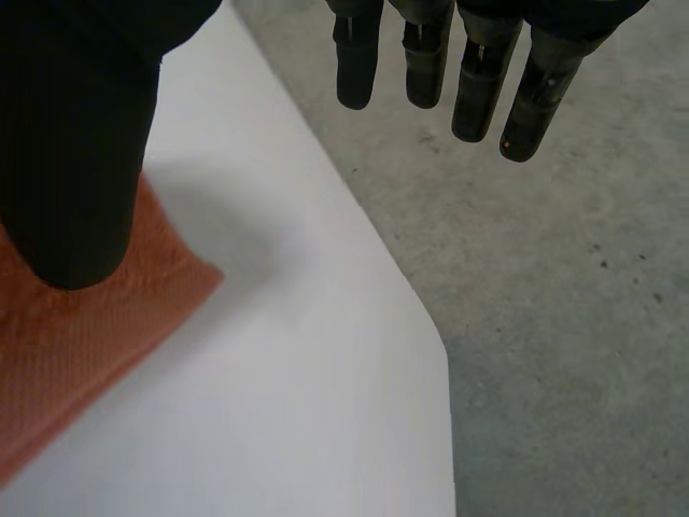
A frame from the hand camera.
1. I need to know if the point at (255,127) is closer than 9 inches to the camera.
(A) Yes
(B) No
(B)
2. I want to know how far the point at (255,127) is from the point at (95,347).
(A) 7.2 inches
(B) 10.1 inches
(B)
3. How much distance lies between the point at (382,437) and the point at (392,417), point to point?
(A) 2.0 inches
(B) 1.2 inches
(B)
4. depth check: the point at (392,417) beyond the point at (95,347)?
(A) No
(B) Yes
(B)
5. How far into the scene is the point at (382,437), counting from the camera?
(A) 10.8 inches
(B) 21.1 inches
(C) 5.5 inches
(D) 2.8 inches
(A)
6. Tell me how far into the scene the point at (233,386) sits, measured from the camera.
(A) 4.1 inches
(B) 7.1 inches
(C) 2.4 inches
(B)
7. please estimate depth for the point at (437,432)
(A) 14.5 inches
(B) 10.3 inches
(A)
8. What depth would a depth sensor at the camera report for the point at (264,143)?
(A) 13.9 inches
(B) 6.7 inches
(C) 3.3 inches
(A)
